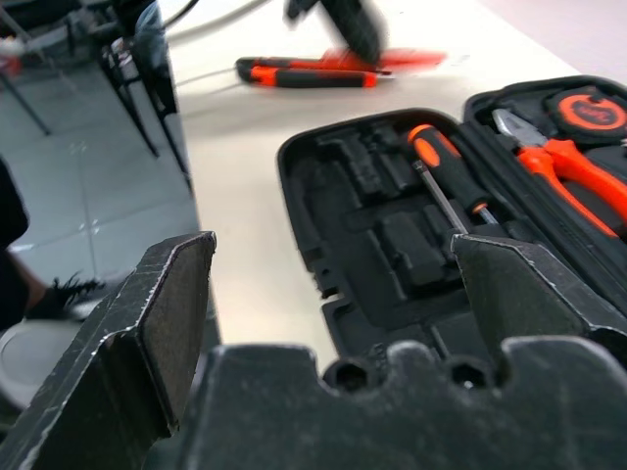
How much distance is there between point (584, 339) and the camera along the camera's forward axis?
0.191ft

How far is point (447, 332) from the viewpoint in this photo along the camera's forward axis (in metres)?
0.20

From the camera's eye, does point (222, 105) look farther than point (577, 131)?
Yes

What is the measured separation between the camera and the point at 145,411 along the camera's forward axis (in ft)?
0.20

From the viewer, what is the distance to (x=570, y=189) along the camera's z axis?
0.833 feet

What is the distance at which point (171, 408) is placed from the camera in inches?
2.56

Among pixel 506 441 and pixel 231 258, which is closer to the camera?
pixel 506 441

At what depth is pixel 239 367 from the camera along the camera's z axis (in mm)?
51

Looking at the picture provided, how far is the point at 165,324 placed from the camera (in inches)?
2.57

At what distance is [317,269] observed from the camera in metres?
0.22

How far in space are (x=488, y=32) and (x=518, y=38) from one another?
37 millimetres

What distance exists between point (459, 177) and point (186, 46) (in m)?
0.39

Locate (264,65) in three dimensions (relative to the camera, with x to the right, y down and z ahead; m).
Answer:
(-0.044, -0.168, 0.381)

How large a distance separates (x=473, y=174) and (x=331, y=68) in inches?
6.98

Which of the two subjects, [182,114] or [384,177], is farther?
[182,114]

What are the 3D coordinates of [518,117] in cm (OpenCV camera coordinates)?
(16.4, -9.1, 29.8)

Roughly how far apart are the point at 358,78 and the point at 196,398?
36.9 cm

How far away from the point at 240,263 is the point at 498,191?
0.584ft

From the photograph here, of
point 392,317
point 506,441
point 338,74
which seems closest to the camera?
point 506,441

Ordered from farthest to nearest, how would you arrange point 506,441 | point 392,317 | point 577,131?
1. point 577,131
2. point 392,317
3. point 506,441

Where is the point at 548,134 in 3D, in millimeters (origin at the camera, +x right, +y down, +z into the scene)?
(180, -75, 288)

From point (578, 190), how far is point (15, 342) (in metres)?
0.54

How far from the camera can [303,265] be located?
0.831 ft
